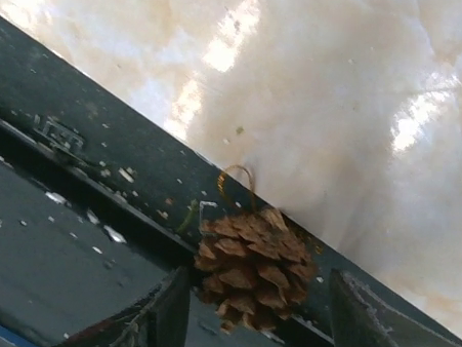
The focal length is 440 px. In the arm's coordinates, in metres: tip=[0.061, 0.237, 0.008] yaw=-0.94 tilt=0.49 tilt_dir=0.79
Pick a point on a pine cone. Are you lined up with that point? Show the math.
Pine cone: at (253, 256)
Going straight down, the gripper lands at: (258, 276)
Offset right in the picture ≈ -0.001 m
Offset up in the picture ≈ 0.014 m
Picture right, in the arm's axes = (cos(yaw), sin(yaw)) = (cos(-0.94), sin(-0.94)) = (0.590, -0.808)
Picture up, in the arm's axes = (-sin(yaw), cos(yaw)) = (0.808, 0.590)
Move = offset right × picture right + offset up × picture up = -0.001 × (0.590, -0.808) + 0.014 × (0.808, 0.590) = (0.011, 0.009) m
Goal = tip + move = (0.061, 0.237) + (0.011, 0.009) = (0.072, 0.246) m
Length of the move = √(0.011² + 0.009²) = 0.014 m
Lined up (within 0.02 m)? 0.014 < 0.02, so yes
